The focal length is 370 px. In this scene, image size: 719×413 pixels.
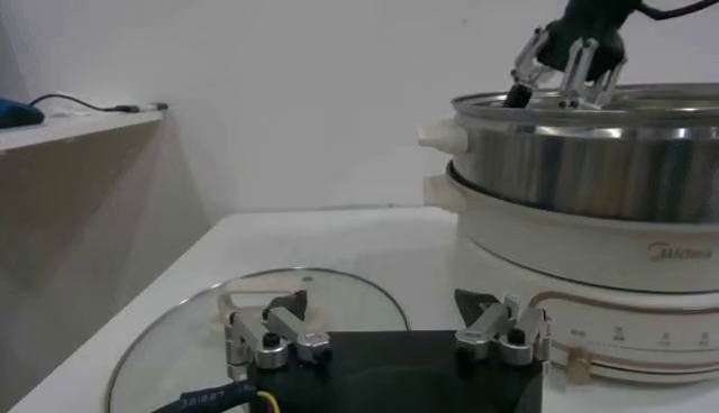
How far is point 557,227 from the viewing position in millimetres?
278

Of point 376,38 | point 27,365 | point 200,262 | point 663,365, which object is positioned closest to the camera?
point 663,365

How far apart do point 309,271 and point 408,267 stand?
13.4cm

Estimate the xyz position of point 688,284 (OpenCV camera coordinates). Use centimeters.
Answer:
(22.9, 5.2, 25.7)

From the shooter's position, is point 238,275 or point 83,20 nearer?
point 238,275

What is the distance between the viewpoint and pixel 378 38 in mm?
624

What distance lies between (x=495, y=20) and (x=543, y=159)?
1.445 ft

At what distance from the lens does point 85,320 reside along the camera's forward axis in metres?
0.866

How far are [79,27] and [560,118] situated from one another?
0.795 metres

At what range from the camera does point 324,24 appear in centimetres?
62.2

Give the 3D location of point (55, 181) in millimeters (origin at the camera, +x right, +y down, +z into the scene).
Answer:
(-627, -59, 745)

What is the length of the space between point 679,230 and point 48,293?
112.6 cm

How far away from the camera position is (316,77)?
0.652 m

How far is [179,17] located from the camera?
2.074 feet

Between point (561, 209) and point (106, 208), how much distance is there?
33.04 inches

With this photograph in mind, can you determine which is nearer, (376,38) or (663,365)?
(663,365)

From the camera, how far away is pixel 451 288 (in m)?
0.450

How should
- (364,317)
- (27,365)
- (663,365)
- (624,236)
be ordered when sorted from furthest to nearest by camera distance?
(27,365) > (364,317) > (663,365) > (624,236)

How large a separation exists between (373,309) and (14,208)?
0.833m

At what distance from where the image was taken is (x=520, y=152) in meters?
0.281

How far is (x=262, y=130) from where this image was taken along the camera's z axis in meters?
0.690

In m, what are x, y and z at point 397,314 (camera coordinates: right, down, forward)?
(0.037, 0.114, 0.401)

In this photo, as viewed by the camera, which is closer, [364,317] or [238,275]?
[364,317]
